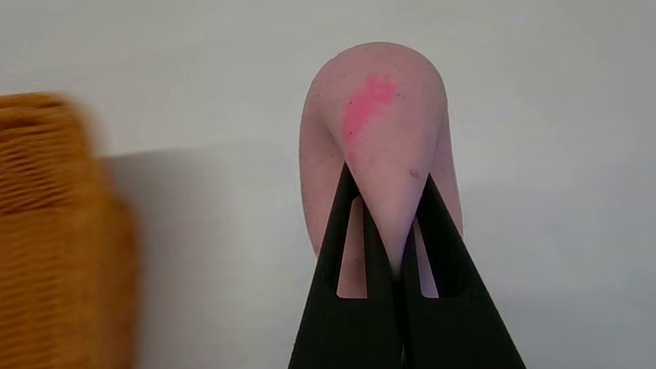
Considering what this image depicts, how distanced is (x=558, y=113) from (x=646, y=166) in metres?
0.055

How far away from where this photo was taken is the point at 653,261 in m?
0.236

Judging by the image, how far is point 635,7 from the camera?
269mm

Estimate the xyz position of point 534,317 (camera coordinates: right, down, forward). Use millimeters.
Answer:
(112, 72, 238)

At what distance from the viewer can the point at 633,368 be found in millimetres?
226

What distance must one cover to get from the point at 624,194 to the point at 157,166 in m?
0.282

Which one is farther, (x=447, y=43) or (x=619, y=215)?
(x=447, y=43)

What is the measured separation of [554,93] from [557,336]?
5.53 inches

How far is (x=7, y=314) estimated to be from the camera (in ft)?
0.908

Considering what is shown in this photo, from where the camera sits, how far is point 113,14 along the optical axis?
324 millimetres

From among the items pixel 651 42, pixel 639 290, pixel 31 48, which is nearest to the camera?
pixel 639 290

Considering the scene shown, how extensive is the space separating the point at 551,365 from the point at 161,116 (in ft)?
0.911

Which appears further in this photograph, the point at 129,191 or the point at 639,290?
the point at 129,191

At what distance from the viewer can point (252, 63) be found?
0.298 metres

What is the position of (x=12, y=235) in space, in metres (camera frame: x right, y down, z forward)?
(-0.202, 0.033, 0.289)

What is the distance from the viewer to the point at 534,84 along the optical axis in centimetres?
26.7

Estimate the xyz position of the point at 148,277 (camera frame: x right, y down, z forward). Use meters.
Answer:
(-0.110, 0.057, 0.275)

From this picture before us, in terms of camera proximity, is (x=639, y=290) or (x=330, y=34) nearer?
(x=639, y=290)

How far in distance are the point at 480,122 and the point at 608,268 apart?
10.7 centimetres

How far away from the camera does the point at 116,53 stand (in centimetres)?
31.6

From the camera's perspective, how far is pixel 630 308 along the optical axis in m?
0.232

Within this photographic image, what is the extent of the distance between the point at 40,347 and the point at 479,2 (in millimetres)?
347

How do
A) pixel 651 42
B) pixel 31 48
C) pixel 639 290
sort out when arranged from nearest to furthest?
pixel 639 290 < pixel 651 42 < pixel 31 48
